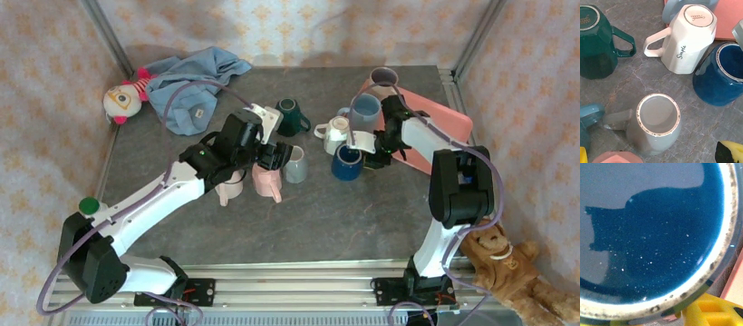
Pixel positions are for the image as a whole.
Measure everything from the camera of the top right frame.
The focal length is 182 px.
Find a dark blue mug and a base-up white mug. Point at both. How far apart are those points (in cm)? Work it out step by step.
Dark blue mug: pixel (727, 74), depth ~ 26.5 cm
Base-up white mug: pixel (687, 37), depth ~ 27.2 cm
Gap across the image ~ 7.9 cm
Depth gap = 27.2 - 26.5 = 0.7 cm
Total distance = sqrt(gap across the image**2 + depth gap**2) = sqrt(7.9**2 + 0.7**2) = 7.9 cm
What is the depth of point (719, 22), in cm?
42.0
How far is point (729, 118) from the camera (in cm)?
32.6
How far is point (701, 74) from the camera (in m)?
0.311
